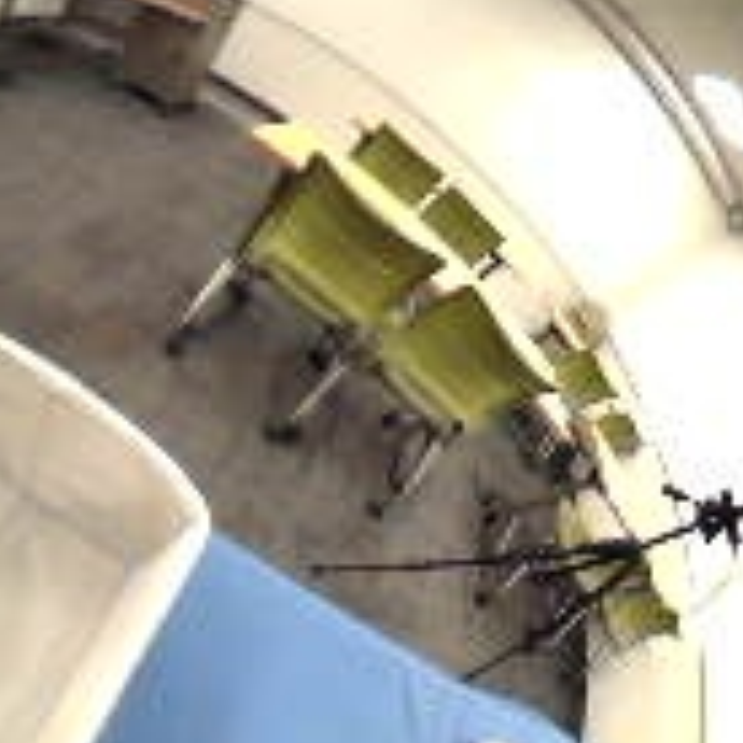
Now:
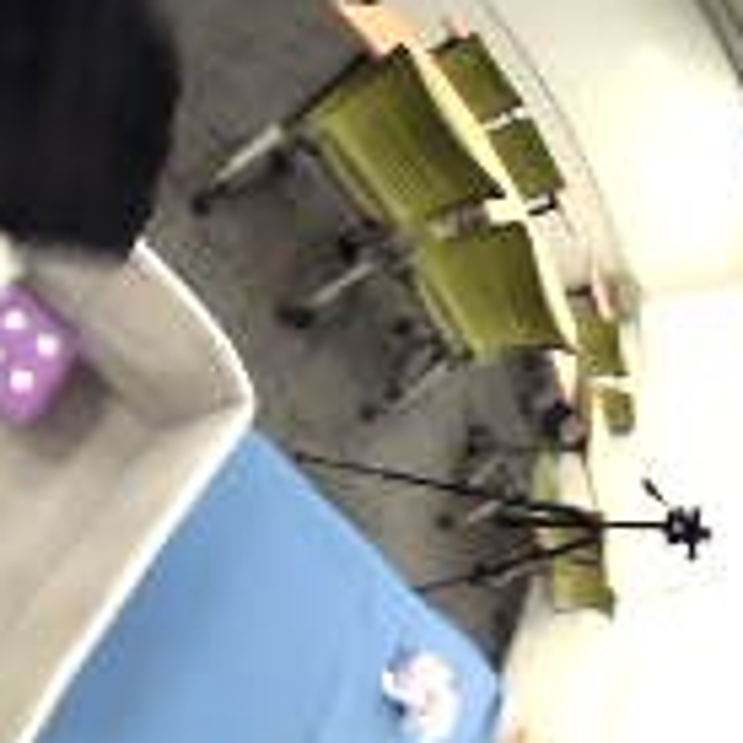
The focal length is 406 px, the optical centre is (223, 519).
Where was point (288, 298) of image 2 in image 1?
[271, 419]
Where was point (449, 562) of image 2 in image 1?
[497, 638]
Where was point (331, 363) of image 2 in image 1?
[327, 472]
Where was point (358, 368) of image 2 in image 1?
[355, 470]
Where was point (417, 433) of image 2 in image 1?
[429, 517]
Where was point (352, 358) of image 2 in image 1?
[347, 461]
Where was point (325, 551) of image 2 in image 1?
[347, 660]
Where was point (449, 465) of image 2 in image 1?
[470, 540]
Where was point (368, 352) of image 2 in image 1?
[362, 452]
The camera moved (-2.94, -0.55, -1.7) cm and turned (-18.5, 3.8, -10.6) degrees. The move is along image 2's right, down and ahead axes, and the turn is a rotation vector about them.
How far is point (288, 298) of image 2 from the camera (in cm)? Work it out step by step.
In image 1: (271, 419)
Lens distortion: too large to triangulate
Depth by eye ≈ 125.4 cm
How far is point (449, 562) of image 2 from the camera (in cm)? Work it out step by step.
In image 1: (497, 638)
Lens distortion: too large to triangulate
Depth by eye ≈ 158.6 cm
